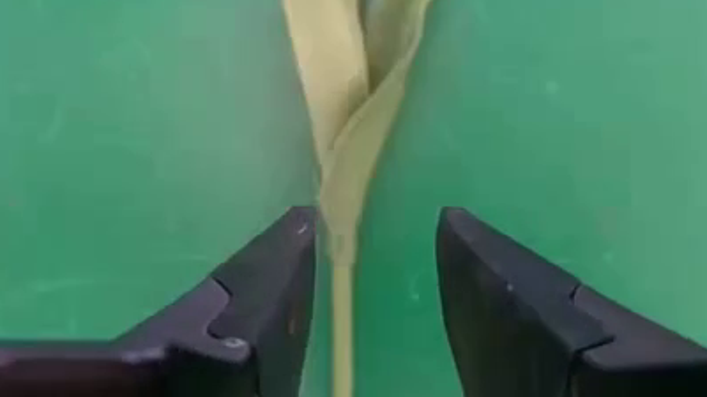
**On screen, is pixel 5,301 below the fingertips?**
yes

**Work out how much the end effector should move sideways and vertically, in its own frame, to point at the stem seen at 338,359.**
left: 0.007 m, then down: 0.047 m

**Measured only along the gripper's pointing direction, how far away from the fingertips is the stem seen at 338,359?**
around 0.020 m

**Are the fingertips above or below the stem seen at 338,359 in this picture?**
above

